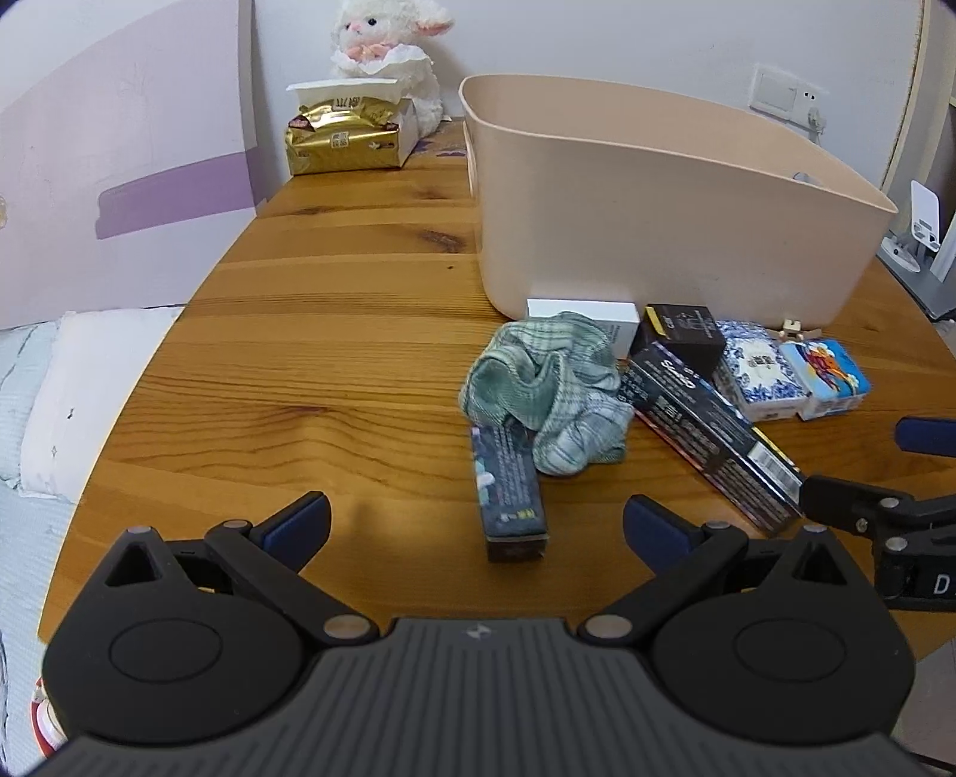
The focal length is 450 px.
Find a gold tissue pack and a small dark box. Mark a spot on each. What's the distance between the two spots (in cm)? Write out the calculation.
Gold tissue pack: at (343, 140), depth: about 41.1 cm
Small dark box: at (511, 496), depth: about 17.0 cm
Offset in the image plane: about 35.2 cm
Depth offset = 41.1 - 17.0 = 24.1 cm
Total distance = sqrt(offset in the image plane^2 + depth offset^2) = sqrt(35.2^2 + 24.1^2) = 42.7 cm
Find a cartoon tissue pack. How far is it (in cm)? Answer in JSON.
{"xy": [827, 379], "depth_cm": 20.8}
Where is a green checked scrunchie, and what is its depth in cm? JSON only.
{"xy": [550, 389], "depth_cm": 18.4}
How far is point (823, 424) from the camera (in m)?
0.21
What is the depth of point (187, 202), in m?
0.56
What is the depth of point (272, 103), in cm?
54.4
